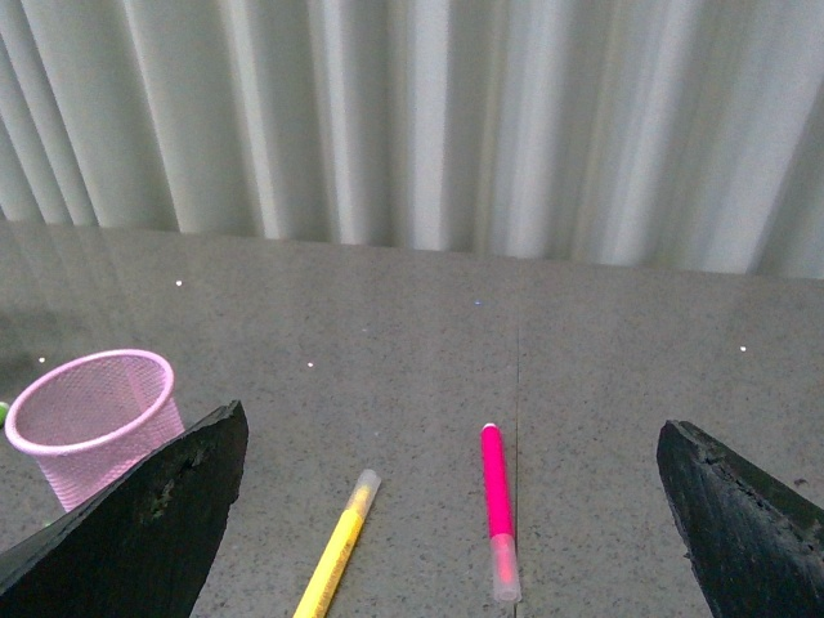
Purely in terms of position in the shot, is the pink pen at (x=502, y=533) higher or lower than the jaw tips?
lower
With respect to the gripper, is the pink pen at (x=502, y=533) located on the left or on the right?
right
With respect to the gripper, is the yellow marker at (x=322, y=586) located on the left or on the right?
left
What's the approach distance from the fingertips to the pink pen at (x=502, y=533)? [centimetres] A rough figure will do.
14 centimetres
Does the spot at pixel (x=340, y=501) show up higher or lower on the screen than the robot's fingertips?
lower
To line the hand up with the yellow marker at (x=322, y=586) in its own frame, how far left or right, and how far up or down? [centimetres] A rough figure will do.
6 centimetres left, 21 centimetres down
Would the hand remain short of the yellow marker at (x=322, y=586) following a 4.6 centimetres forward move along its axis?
yes
